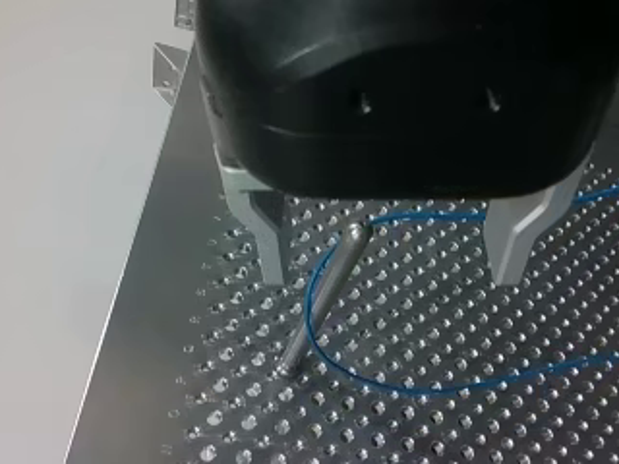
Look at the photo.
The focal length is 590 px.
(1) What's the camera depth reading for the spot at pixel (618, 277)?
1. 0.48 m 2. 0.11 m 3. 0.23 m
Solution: 1
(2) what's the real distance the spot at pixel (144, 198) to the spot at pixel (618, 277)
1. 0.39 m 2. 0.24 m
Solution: 1
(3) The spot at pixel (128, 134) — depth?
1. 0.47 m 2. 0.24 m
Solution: 1
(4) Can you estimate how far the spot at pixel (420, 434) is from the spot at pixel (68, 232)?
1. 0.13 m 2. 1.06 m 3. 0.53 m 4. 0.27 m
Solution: 4
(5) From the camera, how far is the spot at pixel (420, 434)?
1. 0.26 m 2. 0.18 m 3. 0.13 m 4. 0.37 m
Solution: 4
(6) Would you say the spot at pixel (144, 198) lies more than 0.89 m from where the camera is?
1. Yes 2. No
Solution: 2
